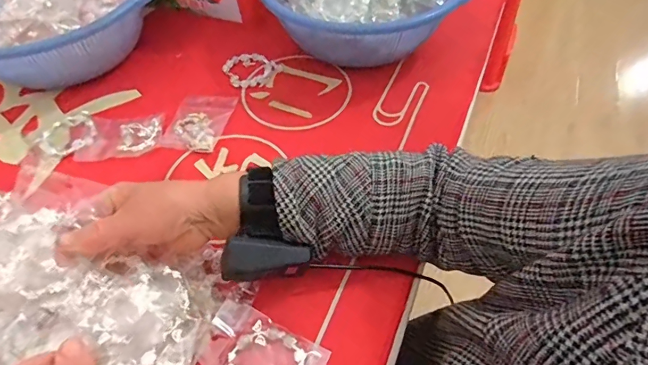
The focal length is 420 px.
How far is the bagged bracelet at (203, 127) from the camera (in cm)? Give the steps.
Edge pixels: (160, 145), (237, 98)
Actual size ≈ 11.0 cm
Apparent size = √((237 − 160)² + (145 − 98)²) = 90 px
Depth = focal length × actual size / apparent size = 420 × 11.0 / 90 = 51.3 cm
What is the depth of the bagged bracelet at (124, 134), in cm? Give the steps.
Edge pixels: (75, 151), (155, 147)
Actual size ≈ 9.3 cm
Apparent size = √((155 − 75)² + (151 − 147)²) = 80 px
Depth = focal length × actual size / apparent size = 420 × 9.3 / 80 = 48.8 cm
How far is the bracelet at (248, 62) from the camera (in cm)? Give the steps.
Edge pixels: (222, 70), (278, 66)
Actual size ≈ 7.7 cm
Apparent size = √((278 − 222)² + (70 − 66)²) = 56 px
Depth = focal length × actual size / apparent size = 420 × 7.7 / 56 = 57.8 cm
